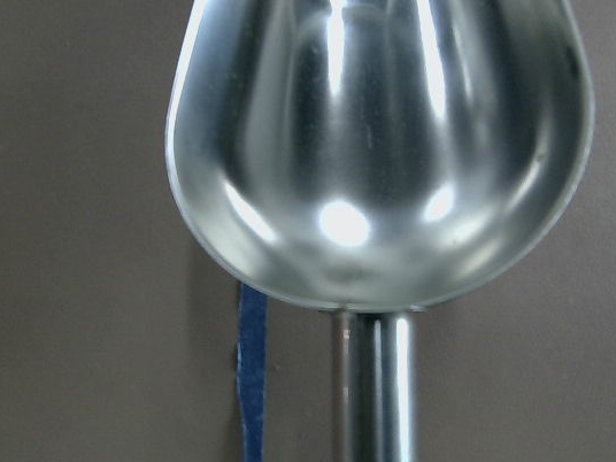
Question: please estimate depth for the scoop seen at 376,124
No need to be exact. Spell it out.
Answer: fourteen centimetres

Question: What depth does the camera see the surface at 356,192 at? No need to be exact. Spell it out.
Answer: thirteen centimetres

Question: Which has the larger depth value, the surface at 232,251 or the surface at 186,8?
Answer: the surface at 186,8

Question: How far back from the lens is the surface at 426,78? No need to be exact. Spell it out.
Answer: fourteen centimetres

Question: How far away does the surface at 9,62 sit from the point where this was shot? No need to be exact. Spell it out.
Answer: twenty centimetres

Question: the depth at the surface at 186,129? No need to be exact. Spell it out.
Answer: fourteen centimetres

